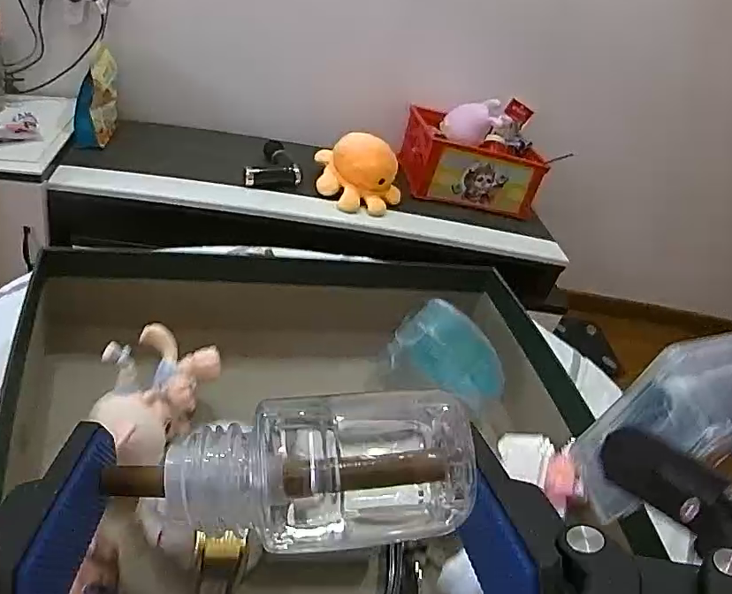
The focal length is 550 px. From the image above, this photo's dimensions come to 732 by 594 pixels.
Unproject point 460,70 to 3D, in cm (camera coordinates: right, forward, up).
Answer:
(25.9, 131.0, 57.6)

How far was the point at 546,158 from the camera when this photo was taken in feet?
4.963

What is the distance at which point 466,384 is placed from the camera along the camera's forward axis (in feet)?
0.982

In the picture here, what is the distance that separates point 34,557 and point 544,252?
1287 mm

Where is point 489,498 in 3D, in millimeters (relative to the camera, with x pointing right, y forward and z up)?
(23, 92, -36)

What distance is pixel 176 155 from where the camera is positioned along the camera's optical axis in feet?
3.693

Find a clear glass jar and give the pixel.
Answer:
(328, 469)

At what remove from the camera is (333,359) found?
32.5cm

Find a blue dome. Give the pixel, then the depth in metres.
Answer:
(443, 350), 0.291 metres

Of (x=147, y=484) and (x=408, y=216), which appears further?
(x=408, y=216)

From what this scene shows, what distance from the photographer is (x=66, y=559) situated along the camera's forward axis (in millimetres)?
75

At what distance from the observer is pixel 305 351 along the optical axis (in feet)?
1.055

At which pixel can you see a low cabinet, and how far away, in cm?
[310,209], 108.6 cm

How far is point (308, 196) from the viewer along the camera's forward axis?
1128mm

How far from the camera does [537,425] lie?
0.300 m

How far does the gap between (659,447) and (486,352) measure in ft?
0.544

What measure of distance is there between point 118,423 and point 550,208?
160.6 centimetres

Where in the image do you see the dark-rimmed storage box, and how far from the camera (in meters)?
(266,262), 0.296 meters

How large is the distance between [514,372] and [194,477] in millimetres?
260

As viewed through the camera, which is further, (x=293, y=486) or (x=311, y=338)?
(x=311, y=338)

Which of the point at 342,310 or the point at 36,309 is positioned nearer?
the point at 36,309
